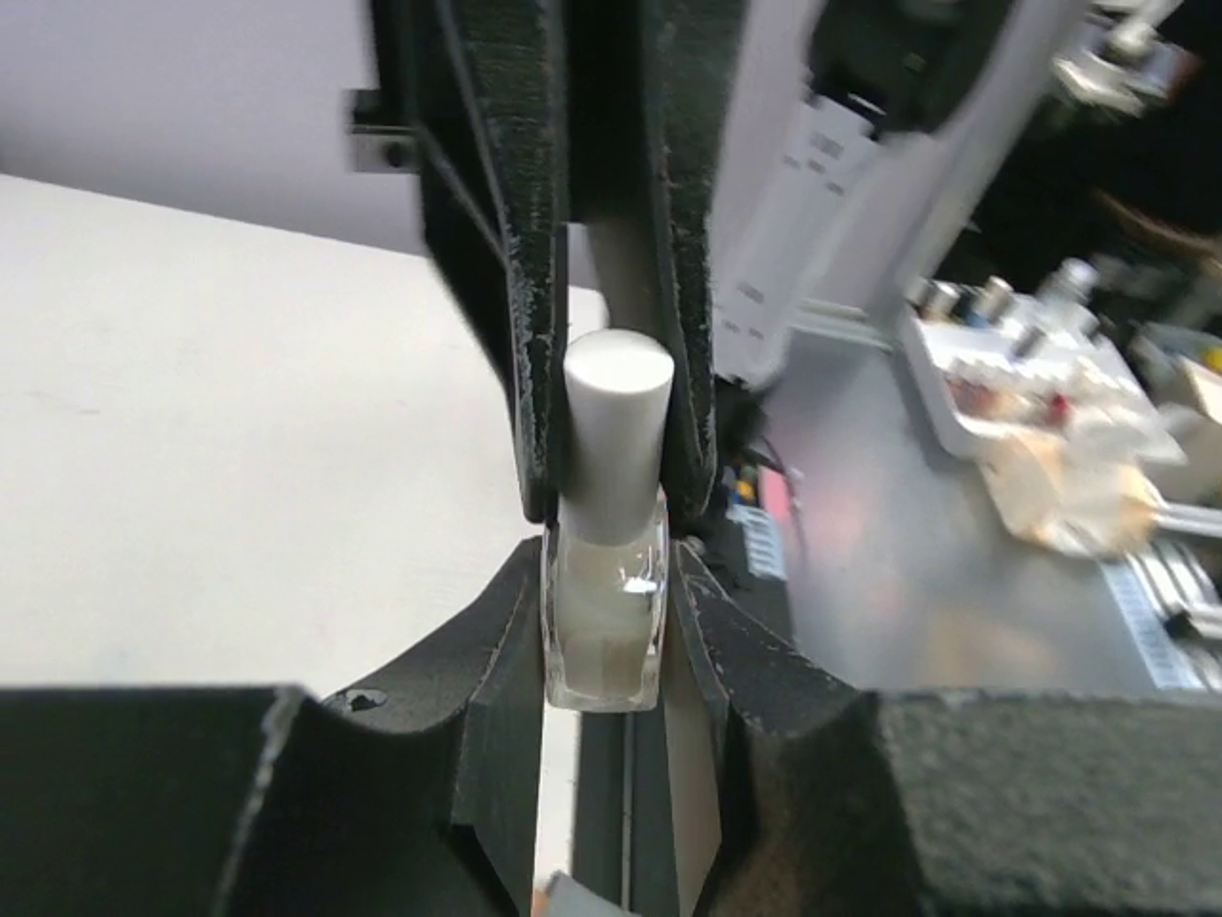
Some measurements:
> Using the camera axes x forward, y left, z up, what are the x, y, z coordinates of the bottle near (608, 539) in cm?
(11.8, 0.1, -1.1)
